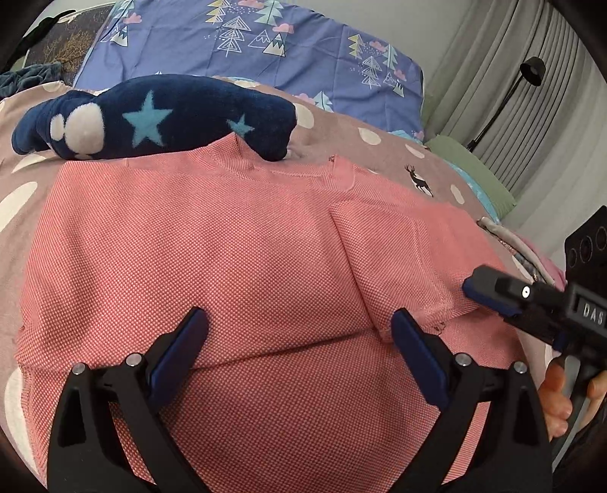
In camera coordinates, the starry navy garment at (159, 118) has a depth of 168 mm.
In camera coordinates, the coral shirt at (213, 266) has a depth of 120 mm.
In camera coordinates, point (254, 238) has a depth of 143 mm.
In camera coordinates, the dotted bedspread at (383, 152) has a depth of 520 mm.
